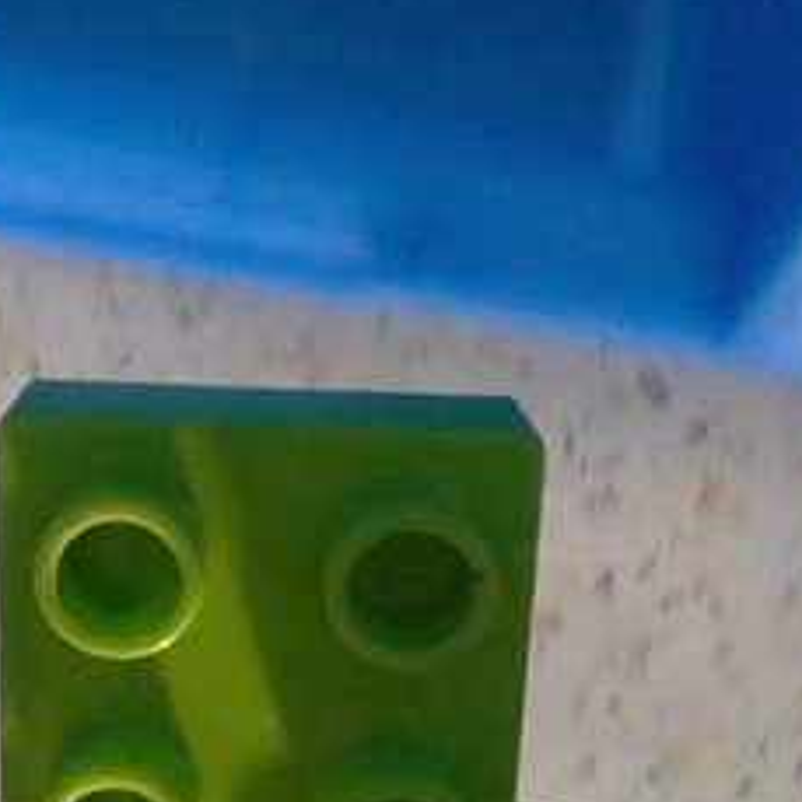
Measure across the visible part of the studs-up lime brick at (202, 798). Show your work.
Physical span: about 3.1 cm
Endpoints: (5, 798), (513, 798)
Span in pixels = 513 - 5 = 508 px
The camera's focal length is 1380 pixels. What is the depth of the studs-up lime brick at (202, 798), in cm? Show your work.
Distance = focal length * physical span / span in pixels = 1380 * 3.1 / 508 = 8.4 cm
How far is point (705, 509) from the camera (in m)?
0.175
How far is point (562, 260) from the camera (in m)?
0.119
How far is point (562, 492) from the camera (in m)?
0.176
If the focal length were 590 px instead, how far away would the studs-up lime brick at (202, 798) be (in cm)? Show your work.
Distance = focal length * physical span / span in pixels = 590 * 3.1 / 508 = 3.6 cm
